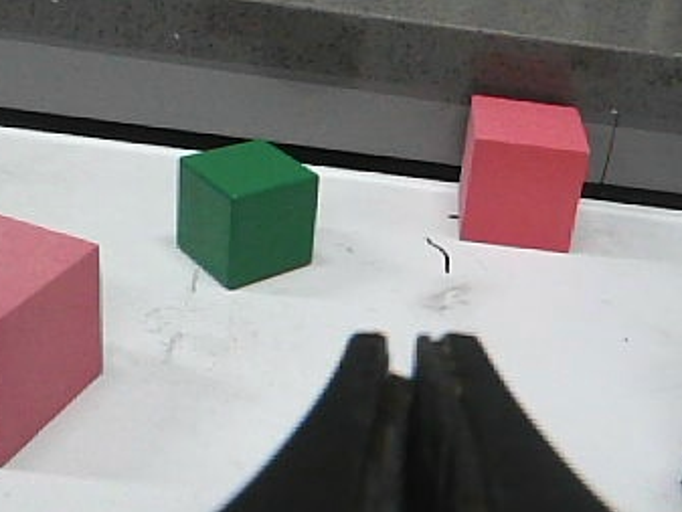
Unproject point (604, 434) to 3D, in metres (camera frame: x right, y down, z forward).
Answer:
(0.105, 0.071, 0.398)

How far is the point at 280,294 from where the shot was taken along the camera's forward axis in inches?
18.27

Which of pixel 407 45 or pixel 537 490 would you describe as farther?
pixel 407 45

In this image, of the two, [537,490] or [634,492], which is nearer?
[537,490]

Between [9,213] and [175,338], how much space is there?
0.445 ft

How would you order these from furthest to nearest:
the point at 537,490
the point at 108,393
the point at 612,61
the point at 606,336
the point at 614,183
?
the point at 614,183 > the point at 612,61 > the point at 606,336 > the point at 108,393 > the point at 537,490

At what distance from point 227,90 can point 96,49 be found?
7.6 cm

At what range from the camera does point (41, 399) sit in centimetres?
37.1

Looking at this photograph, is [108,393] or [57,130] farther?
[57,130]

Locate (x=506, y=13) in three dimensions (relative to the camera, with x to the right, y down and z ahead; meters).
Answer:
(0.096, -0.141, 0.564)

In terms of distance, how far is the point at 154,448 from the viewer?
1.218ft

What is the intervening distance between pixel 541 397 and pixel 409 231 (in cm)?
14.0

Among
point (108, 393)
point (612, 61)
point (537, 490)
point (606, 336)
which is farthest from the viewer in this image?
point (612, 61)

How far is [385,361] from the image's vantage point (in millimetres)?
117

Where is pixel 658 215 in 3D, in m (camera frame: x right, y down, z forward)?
(0.185, -0.023, 0.565)

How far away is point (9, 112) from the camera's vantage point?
0.60 meters

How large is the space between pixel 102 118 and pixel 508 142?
0.25 meters

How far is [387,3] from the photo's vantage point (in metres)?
0.56

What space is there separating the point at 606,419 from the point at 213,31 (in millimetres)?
301

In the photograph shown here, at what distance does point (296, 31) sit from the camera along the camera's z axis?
0.55 metres

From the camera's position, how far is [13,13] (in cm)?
56.0

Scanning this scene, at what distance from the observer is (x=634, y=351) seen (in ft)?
1.47

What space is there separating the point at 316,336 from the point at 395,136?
0.588 feet
